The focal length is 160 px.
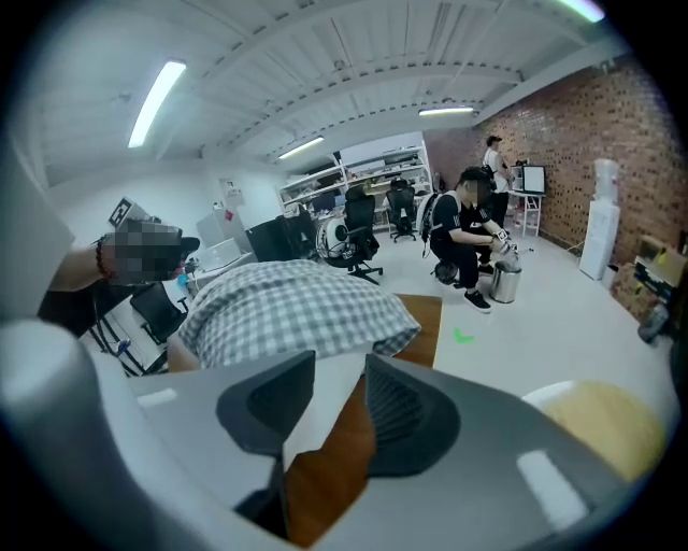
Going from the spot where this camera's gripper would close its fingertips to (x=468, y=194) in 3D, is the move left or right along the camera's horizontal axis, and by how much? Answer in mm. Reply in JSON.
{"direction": "right", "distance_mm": 919}

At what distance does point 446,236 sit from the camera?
1.208m

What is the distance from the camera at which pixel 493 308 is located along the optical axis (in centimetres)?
104.2

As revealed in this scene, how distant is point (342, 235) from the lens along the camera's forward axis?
1.678 metres

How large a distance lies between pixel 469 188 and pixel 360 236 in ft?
3.257

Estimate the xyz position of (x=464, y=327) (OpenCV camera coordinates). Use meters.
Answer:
(0.832, 0.401, 1.011)

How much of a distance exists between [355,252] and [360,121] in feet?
11.660

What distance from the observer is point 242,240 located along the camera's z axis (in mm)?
2283

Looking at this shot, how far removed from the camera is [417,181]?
3147mm

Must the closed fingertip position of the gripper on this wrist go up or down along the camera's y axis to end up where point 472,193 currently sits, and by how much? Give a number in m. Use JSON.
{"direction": "up", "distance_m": 0.647}

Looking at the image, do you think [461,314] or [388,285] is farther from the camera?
[388,285]

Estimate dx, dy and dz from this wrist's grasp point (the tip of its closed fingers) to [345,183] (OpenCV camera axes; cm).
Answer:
(-5.3, -200.2, 331.7)

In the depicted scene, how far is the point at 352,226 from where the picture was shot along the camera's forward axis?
1824 mm

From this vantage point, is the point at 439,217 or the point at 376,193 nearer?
the point at 439,217

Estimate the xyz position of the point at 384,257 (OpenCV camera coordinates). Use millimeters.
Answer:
(530, -205, 2413)

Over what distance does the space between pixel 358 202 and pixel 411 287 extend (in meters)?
1.049

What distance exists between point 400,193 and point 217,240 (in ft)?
9.543

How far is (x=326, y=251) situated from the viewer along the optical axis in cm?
169.6

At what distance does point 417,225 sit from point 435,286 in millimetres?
623

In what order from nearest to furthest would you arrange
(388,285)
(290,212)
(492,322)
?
(492,322)
(388,285)
(290,212)

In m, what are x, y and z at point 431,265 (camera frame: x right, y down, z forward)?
(1.001, -0.077, 1.878)

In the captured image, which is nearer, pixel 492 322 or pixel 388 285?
pixel 492 322

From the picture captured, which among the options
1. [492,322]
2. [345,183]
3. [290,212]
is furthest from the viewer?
[345,183]

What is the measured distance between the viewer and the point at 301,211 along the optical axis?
249.1 cm

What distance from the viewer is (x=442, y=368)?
823mm

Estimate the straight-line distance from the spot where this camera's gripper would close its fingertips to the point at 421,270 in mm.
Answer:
1934

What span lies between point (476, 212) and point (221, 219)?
9.822 ft
